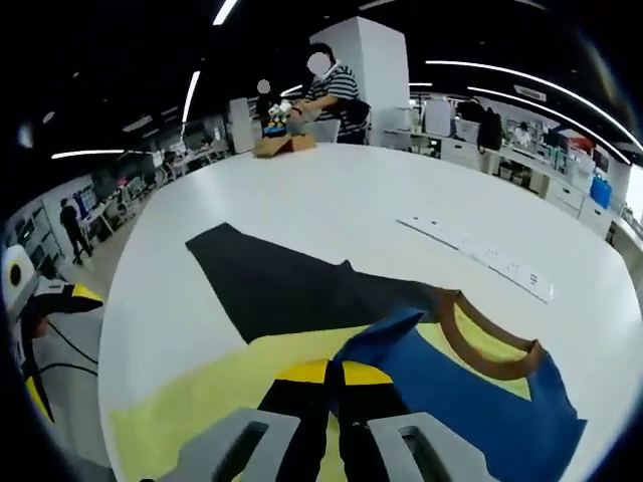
pixel <457, 349> z distance from camera ... 15.7 cm.
distance camera to pixel <431, 245> ... 29.0 cm.
viewer distance to pixel <230, 135> ... 425.9 cm.
pixel <450, 194> distance from viewpoint ... 44.1 cm.
pixel <186, 385> depth from viewpoint ... 14.3 cm.
deeper object, pixel <204, 388> vs pixel <159, 306> ... Pixel <159, 306>.
